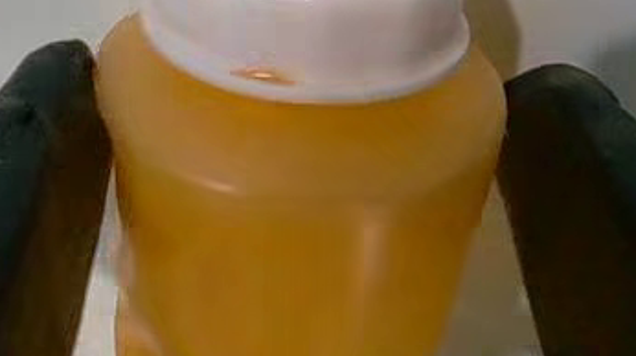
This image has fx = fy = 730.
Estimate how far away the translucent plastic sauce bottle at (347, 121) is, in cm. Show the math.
Actual span ≈ 4.1 cm
Opposite edges: (115, 138), (502, 110)
Span in the image = √((502 − 115)² + (138 − 110)²) = 388 px
Distance from the camera = focal length × actual span ÷ span in the image = 730 × 4.1 ÷ 388 = 7.7 cm
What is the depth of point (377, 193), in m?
0.068
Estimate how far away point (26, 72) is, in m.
0.085
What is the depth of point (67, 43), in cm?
9.1
